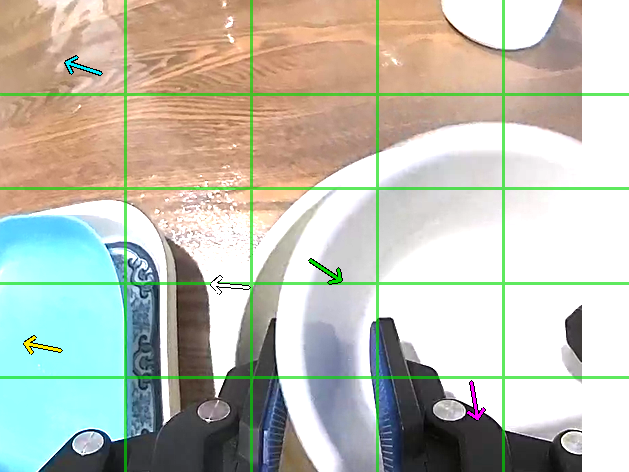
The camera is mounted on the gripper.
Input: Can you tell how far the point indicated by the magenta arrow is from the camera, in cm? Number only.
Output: 7.1
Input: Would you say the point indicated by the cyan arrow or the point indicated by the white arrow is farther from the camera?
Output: point indicated by the cyan arrow
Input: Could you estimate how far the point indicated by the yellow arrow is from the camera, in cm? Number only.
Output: 16.7
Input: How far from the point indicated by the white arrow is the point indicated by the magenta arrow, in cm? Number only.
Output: 13.2
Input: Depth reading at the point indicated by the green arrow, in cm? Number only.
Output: 11.3
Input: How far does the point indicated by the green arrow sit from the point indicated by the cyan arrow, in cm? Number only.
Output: 28.6
